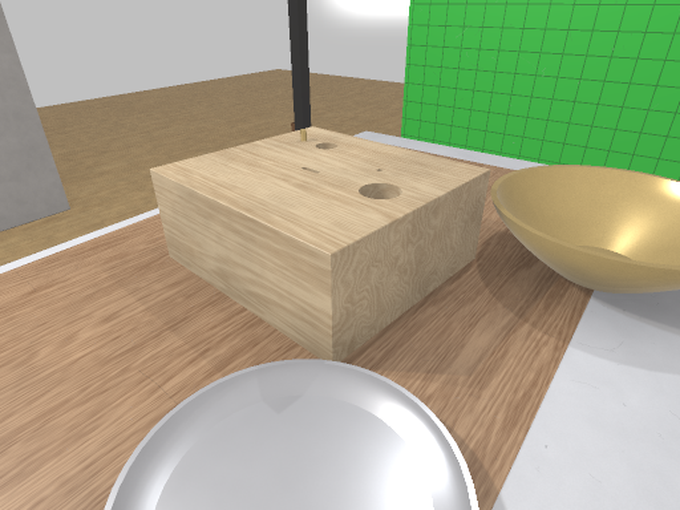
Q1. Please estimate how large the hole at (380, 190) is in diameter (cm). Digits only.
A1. 3.0

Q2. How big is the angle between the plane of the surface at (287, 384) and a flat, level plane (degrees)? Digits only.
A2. 33

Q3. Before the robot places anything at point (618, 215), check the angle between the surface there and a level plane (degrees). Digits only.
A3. 41

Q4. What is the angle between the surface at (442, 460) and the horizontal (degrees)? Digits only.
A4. 40

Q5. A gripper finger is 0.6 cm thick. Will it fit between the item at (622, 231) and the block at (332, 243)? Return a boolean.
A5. False

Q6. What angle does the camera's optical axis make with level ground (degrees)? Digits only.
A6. 30

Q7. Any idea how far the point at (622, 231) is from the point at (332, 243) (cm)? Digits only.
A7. 29.3

